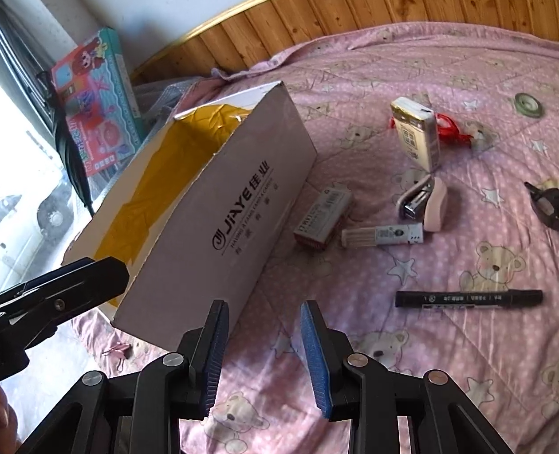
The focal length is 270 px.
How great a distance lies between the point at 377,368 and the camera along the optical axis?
7.2cm

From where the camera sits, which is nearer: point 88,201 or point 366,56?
point 366,56

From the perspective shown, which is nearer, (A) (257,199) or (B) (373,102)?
(A) (257,199)

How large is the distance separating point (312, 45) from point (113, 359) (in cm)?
79.3

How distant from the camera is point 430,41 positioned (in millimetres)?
447

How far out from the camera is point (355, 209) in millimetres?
288

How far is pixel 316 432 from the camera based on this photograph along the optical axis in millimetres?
160

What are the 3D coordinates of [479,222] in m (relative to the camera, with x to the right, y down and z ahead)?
(0.192, -0.006, 0.211)

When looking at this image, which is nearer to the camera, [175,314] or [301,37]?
[175,314]

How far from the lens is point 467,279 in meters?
0.188

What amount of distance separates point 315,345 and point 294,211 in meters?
0.246

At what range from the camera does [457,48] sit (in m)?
0.410

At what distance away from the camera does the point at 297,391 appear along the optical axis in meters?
0.193

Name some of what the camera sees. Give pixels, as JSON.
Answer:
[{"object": "gold trim strip", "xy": [265, 1]}]

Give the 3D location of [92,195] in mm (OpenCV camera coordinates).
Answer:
(-700, -126, 855)

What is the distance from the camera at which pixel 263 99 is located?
271mm

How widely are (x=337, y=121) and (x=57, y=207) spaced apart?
484.3cm

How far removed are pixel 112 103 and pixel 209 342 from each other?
916 mm
